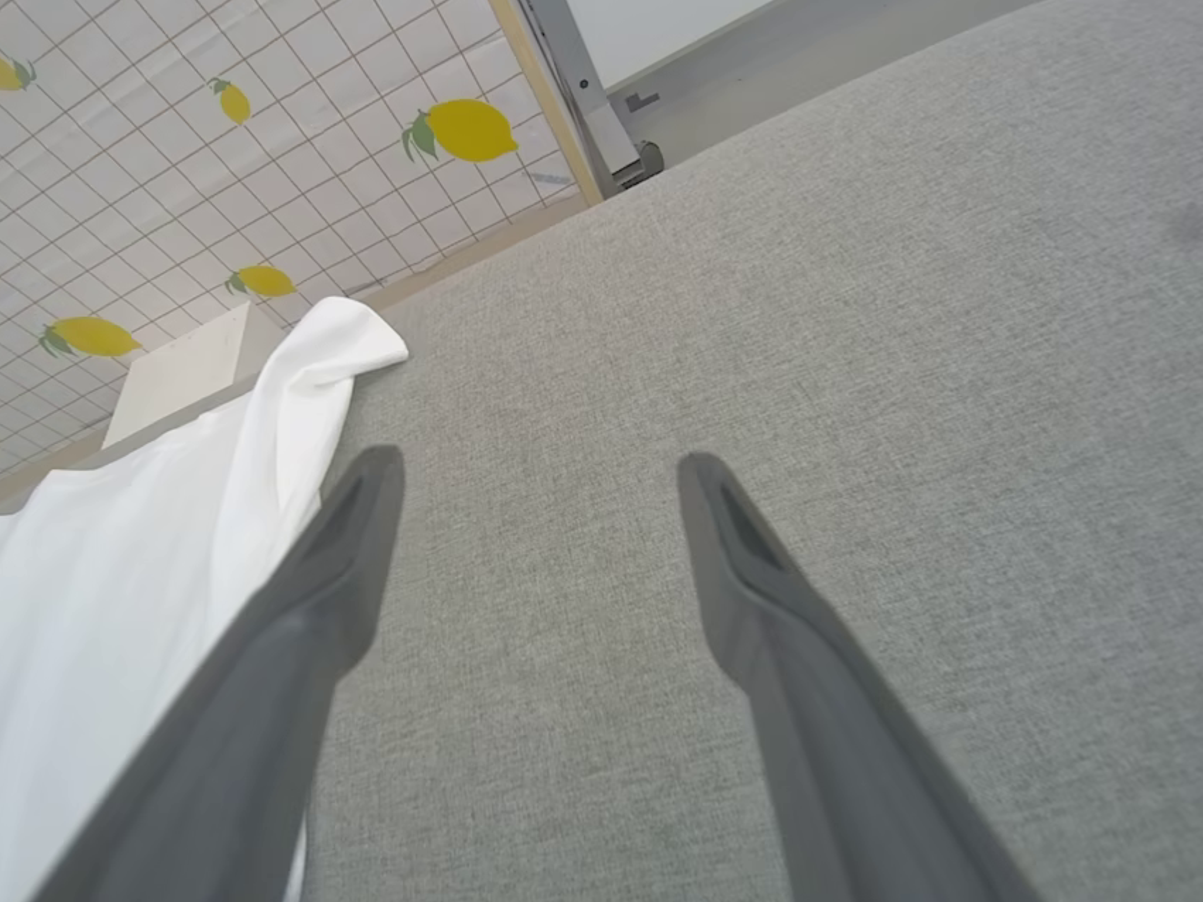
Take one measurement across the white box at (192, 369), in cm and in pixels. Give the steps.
Actual size ~ 23.7 cm
Opposite edges: (115, 408), (279, 326)
Apparent size = sqrt((279 - 115)**2 + (408 - 326)**2) = 183 px
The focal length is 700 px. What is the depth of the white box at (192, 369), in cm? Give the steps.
Depth = focal length * actual size / apparent size = 700 * 23.7 / 183 = 90.7 cm
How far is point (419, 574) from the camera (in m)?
0.244
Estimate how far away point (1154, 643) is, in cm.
14.8
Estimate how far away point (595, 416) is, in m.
0.252
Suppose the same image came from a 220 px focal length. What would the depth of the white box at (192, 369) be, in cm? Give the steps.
Depth = focal length * actual size / apparent size = 220 * 23.7 / 183 = 28.5 cm
